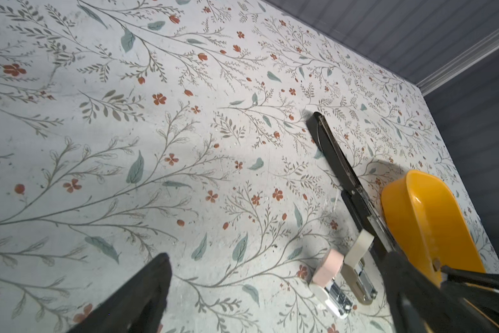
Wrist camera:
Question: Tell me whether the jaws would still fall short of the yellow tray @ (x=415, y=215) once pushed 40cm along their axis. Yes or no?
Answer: No

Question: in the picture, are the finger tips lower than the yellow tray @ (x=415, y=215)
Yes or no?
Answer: Yes

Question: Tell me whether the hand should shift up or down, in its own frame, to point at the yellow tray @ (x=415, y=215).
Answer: down

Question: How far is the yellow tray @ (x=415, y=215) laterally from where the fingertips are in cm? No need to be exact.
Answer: 22 to the right

